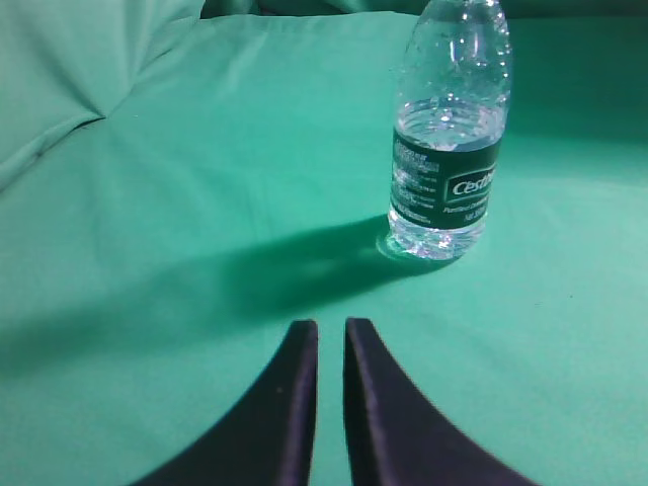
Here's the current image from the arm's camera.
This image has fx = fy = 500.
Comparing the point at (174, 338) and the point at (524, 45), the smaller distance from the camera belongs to the point at (174, 338).
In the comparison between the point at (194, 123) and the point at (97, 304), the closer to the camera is the point at (97, 304).
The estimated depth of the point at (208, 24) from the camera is 27.3 inches.
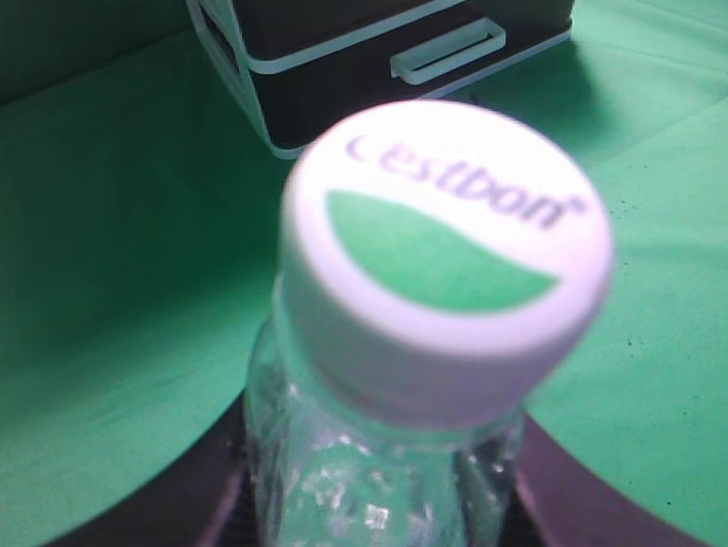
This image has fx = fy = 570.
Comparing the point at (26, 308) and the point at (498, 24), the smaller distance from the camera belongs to the point at (26, 308).
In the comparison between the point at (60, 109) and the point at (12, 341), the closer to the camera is the point at (12, 341).
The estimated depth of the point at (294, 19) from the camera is 16.6 inches.
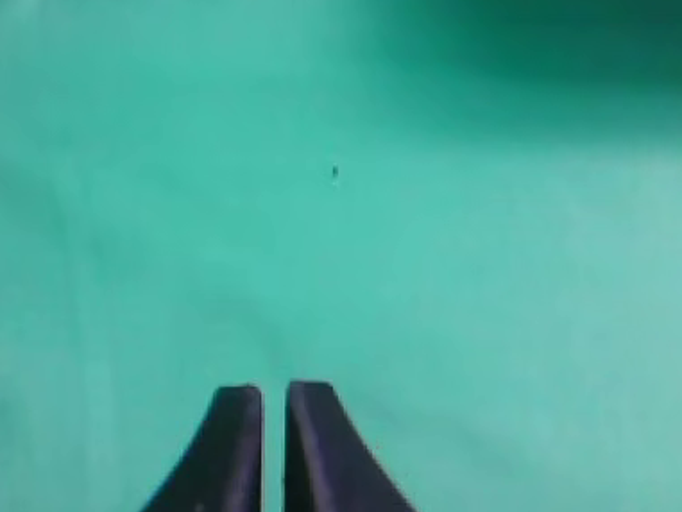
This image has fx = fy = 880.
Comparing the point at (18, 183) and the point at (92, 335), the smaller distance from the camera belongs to the point at (92, 335).
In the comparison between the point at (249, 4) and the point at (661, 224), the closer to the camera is the point at (661, 224).
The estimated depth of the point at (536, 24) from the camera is 19.7 inches.
